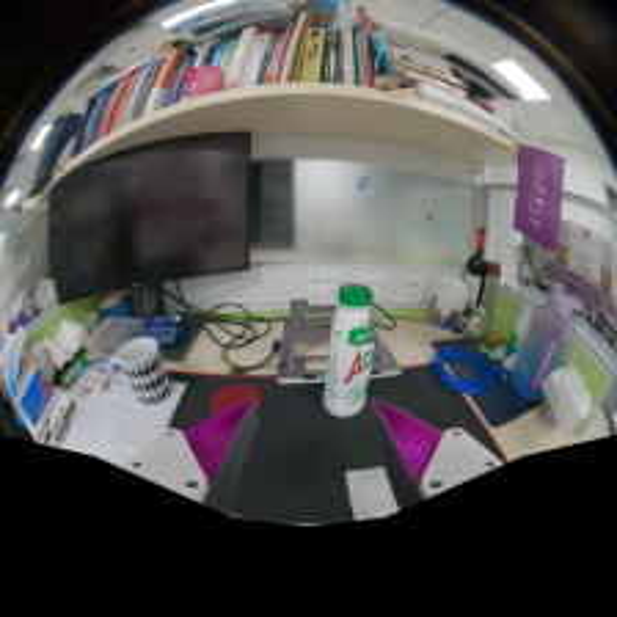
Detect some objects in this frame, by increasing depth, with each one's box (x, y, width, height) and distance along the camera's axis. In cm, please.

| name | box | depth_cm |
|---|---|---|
| white paper sheet | [344, 468, 55, 53] | 22.0 |
| black and white mug | [110, 336, 61, 69] | 27.9 |
| white bottle with green cap | [325, 284, 50, 135] | 30.8 |
| red round coaster | [209, 383, 53, 30] | 38.0 |
| blue coiled cable | [430, 347, 74, 47] | 39.2 |
| black computer monitor | [50, 132, 201, 171] | 40.8 |
| dark wine bottle | [466, 226, 22, 82] | 51.6 |
| gray laptop stand | [278, 300, 124, 86] | 58.8 |

